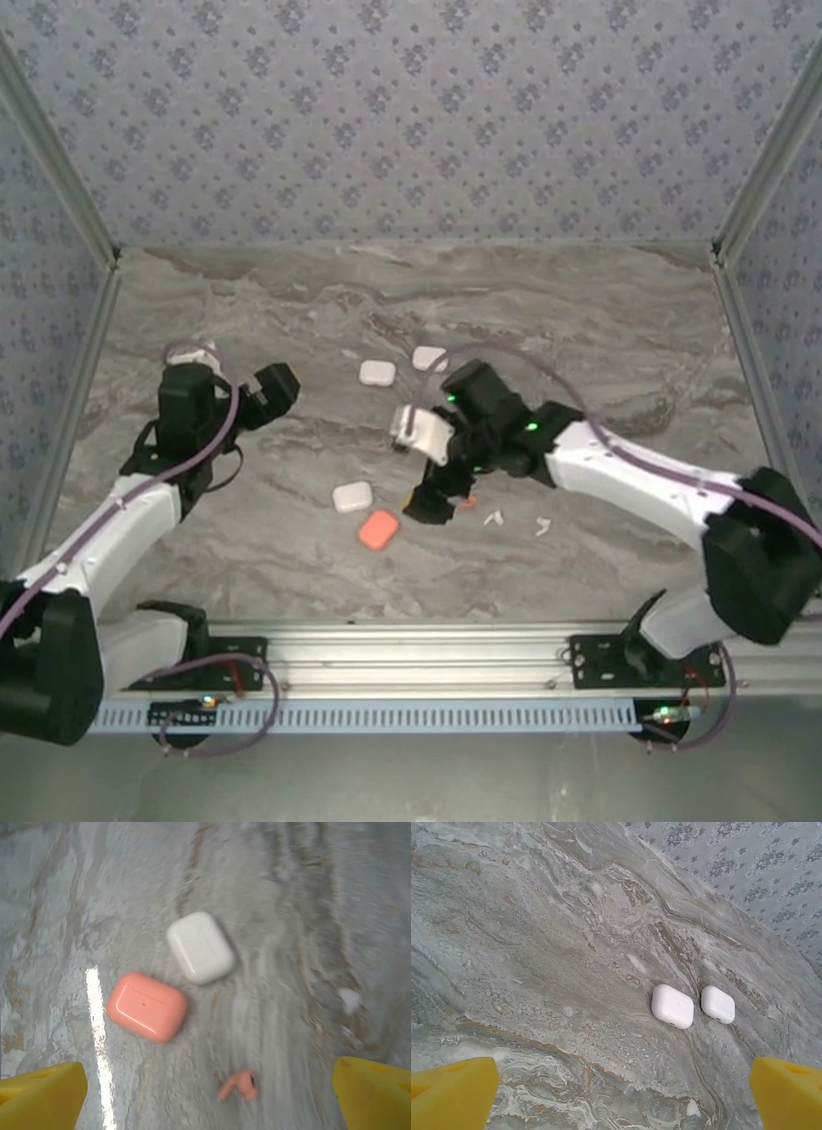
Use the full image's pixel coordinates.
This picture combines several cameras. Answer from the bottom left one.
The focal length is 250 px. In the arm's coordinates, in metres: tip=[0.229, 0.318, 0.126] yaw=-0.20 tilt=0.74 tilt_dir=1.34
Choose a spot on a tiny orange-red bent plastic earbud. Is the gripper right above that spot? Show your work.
Tiny orange-red bent plastic earbud: at (238, 1086)
Where the gripper would land: (205, 1059)
Gap right in the picture ~ 0.024 m
Gap up in the picture ~ -0.019 m
Picture right, in the arm's axes = (cos(yaw), sin(yaw)) = (cos(-0.20), sin(-0.20)) = (0.980, -0.199)
Picture up, in the arm's axes = (-sin(yaw), cos(yaw)) = (0.199, 0.980)
Move = gap right * picture right + gap up * picture up = 0.024 * (0.980, -0.199) + (-0.019) * (0.199, 0.980) = (0.020, -0.023) m
Goal = tip + move = (0.229, 0.318) + (0.020, -0.023) = (0.249, 0.295) m
Distance to move = sqrt(0.020**2 + (-0.023)**2) = 0.030 m
Lined up (within 0.02 m)? 0.030 >= 0.02, so no
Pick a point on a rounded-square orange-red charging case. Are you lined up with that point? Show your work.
Rounded-square orange-red charging case: at (146, 1007)
Where the gripper would land: (205, 1059)
Gap right in the picture ~ -0.044 m
Gap up in the picture ~ 0.038 m
Picture right, in the arm's axes = (cos(yaw), sin(yaw)) = (cos(-0.20), sin(-0.20)) = (0.980, -0.199)
Picture up, in the arm's axes = (-sin(yaw), cos(yaw)) = (0.199, 0.980)
Move = gap right * picture right + gap up * picture up = -0.044 * (0.980, -0.199) + 0.038 * (0.199, 0.980) = (-0.036, 0.046) m
Goal = tip + move = (0.229, 0.318) + (-0.036, 0.046) = (0.193, 0.364) m
Distance to move = sqrt((-0.036)**2 + 0.046**2) = 0.058 m
Lined up (within 0.02 m)? 0.058 >= 0.02, so no
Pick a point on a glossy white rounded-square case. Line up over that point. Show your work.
Glossy white rounded-square case: at (199, 947)
Where the gripper would land: (205, 1059)
Gap right in the picture ~ -0.004 m
Gap up in the picture ~ 0.087 m
Picture right, in the arm's axes = (cos(yaw), sin(yaw)) = (cos(-0.20), sin(-0.20)) = (0.980, -0.199)
Picture up, in the arm's axes = (-sin(yaw), cos(yaw)) = (0.199, 0.980)
Move = gap right * picture right + gap up * picture up = -0.004 * (0.980, -0.199) + 0.087 * (0.199, 0.980) = (0.013, 0.086) m
Goal = tip + move = (0.229, 0.318) + (0.013, 0.086) = (0.242, 0.404) m
Distance to move = sqrt(0.013**2 + 0.086**2) = 0.087 m
Lined up already (within 0.02 m)? 0.087 >= 0.02, so no
